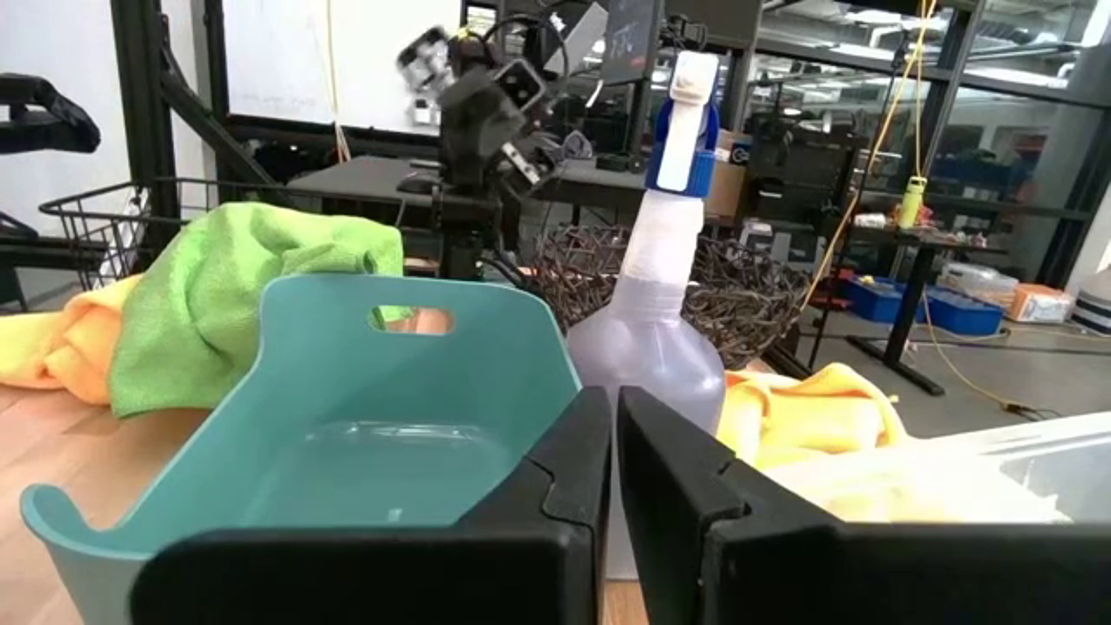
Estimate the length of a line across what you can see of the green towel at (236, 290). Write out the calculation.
True size: about 18.6 cm
Endpoints: (109, 381), (340, 217)
Size in pixels = sqrt((340 - 109)^2 + (381 - 217)^2) = 283 px
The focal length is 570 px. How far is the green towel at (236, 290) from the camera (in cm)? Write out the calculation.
Depth = focal length * true size / size in pixels = 570 * 18.6 / 283 = 37.5 cm
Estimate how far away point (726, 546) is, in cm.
5.5
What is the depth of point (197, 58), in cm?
299.1
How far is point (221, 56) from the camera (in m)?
3.04
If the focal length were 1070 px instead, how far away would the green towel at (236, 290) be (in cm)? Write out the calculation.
Depth = focal length * true size / size in pixels = 1070 * 18.6 / 283 = 70.3 cm
